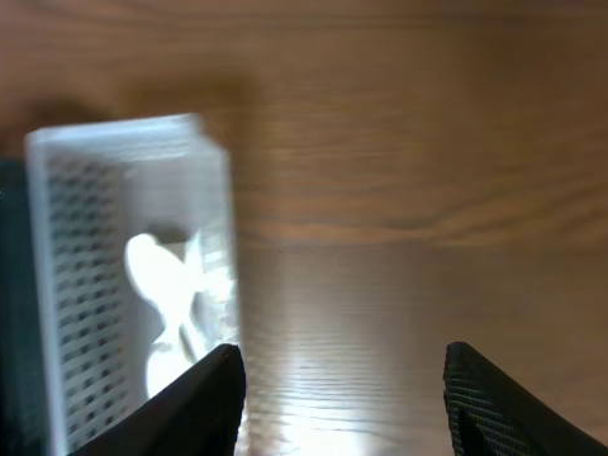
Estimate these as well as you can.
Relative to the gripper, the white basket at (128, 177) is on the left.
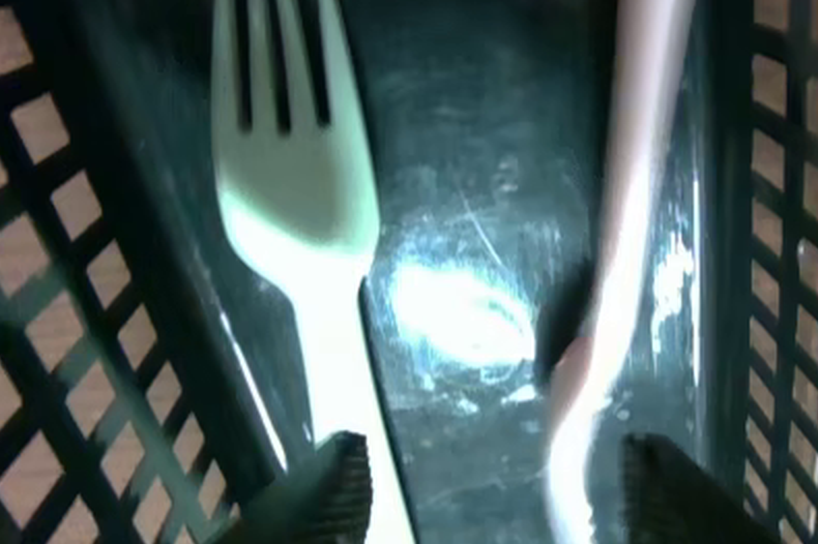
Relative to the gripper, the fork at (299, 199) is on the left.
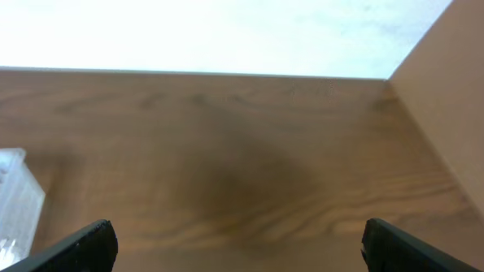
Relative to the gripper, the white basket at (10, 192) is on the left.
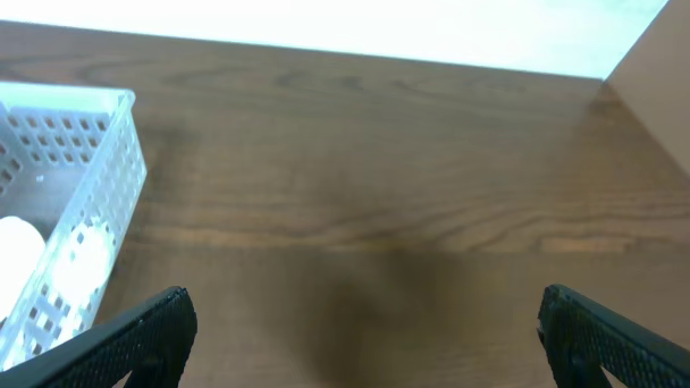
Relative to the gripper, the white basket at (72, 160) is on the left.
